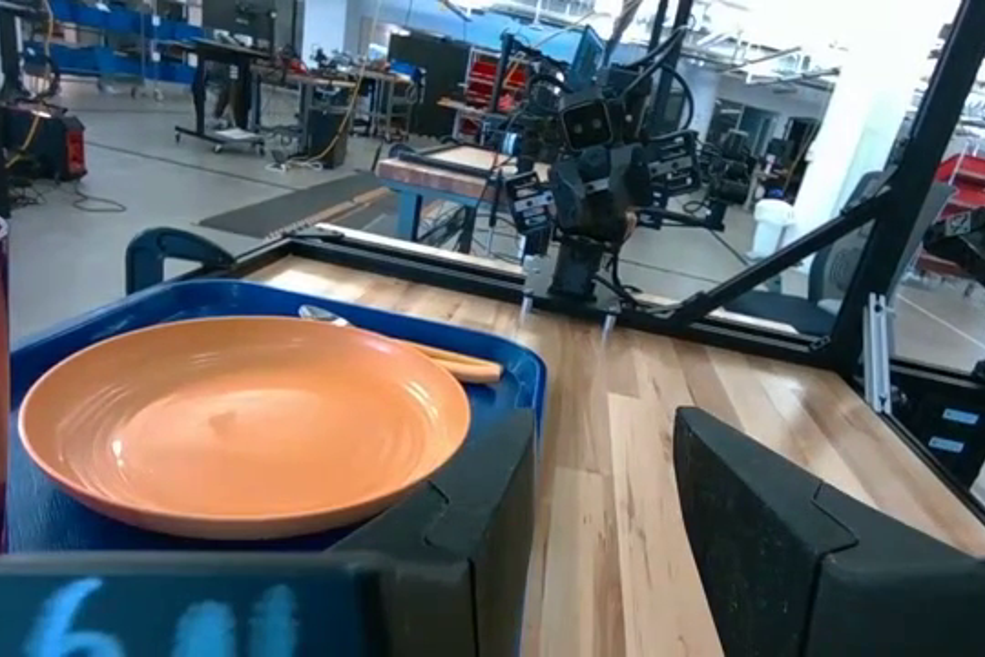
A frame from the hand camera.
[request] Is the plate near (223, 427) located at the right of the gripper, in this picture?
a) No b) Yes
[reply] a
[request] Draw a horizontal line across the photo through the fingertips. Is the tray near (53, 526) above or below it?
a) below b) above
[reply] a
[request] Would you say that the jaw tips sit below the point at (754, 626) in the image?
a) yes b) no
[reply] b
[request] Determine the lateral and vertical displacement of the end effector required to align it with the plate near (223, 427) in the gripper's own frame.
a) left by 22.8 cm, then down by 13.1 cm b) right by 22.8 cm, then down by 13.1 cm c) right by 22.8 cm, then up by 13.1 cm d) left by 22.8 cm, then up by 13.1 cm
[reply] a
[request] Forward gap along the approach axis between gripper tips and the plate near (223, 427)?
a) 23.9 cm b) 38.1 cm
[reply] a
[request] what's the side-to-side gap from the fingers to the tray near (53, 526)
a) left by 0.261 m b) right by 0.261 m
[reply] a
